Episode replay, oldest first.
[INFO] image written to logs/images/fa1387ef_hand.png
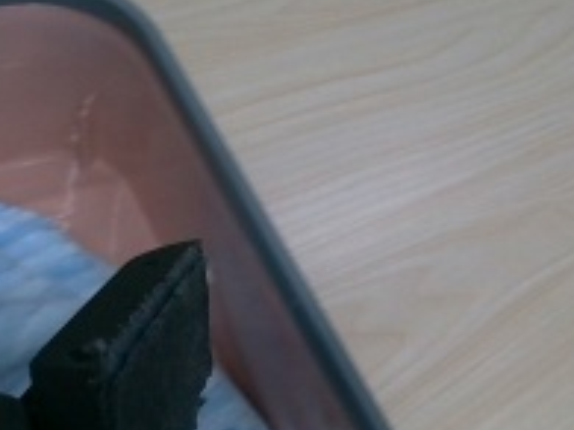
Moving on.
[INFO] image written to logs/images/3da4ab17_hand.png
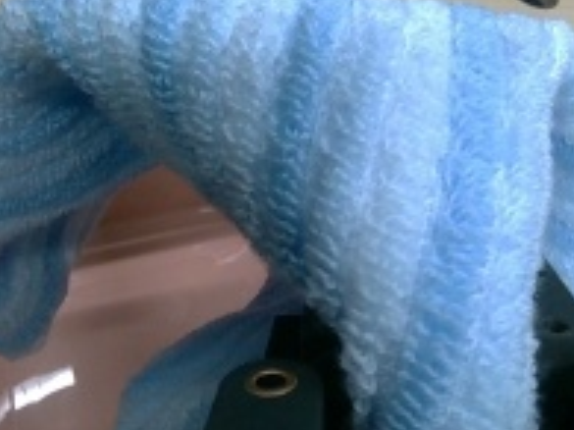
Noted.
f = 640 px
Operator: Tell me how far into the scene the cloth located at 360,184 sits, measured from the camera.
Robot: That's 7.6 centimeters.
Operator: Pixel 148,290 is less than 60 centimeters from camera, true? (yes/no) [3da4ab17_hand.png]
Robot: yes
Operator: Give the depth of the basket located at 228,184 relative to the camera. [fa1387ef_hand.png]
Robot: It's 19.5 centimeters away.
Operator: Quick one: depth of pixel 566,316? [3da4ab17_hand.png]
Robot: The camera is 8.5 centimeters from pixel 566,316.
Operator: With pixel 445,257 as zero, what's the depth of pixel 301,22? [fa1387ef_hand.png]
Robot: Looks like 5.8 centimeters.
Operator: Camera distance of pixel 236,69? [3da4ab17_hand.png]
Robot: Somewhere near 8.3 centimeters.
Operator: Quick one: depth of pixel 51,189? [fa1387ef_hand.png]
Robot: Roughly 27.8 centimeters.
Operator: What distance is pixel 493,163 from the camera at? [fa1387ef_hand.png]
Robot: It's roughly 33.7 centimeters from the lens.
